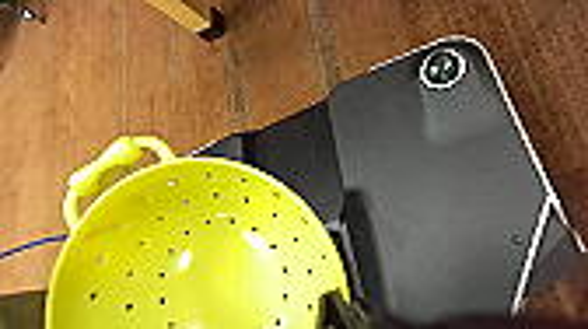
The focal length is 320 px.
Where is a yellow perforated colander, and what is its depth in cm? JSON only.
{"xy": [197, 250], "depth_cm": 16.3}
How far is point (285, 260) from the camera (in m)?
0.162
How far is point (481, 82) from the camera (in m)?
0.410
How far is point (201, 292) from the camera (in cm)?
16.3
